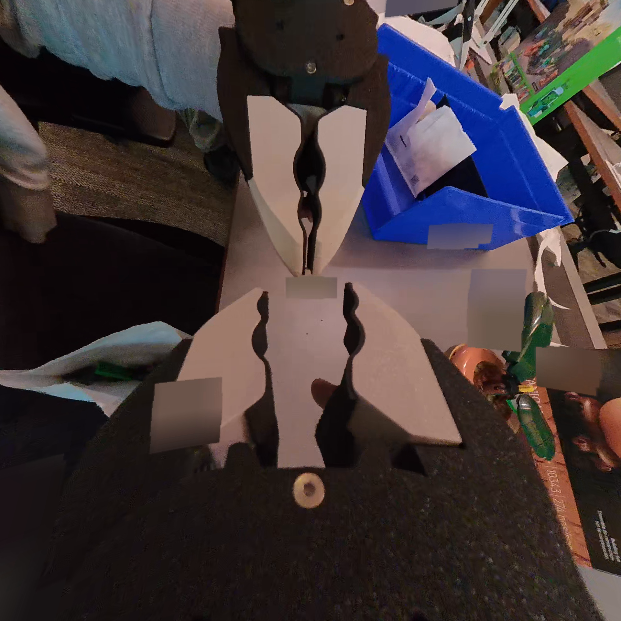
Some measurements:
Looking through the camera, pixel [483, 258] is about 0.422 meters away.
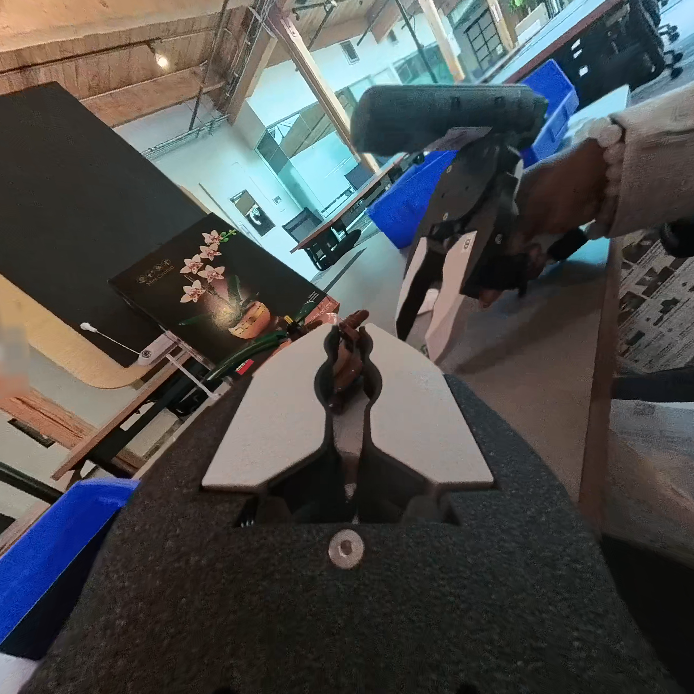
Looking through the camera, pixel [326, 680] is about 0.037 meters away.
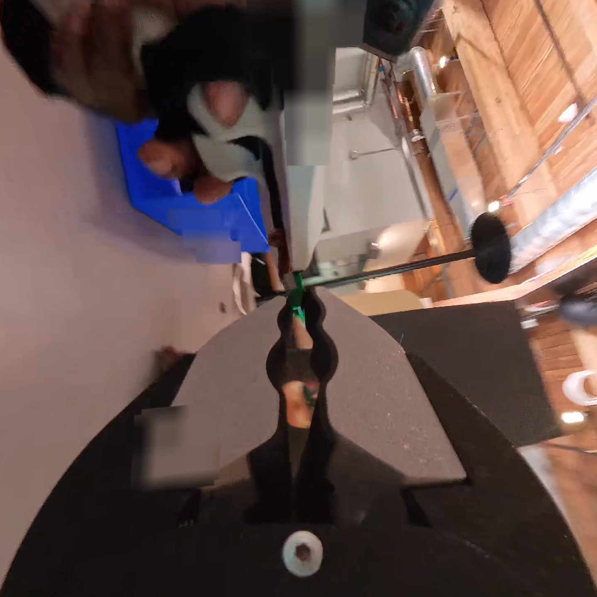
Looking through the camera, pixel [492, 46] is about 3.827 meters away.
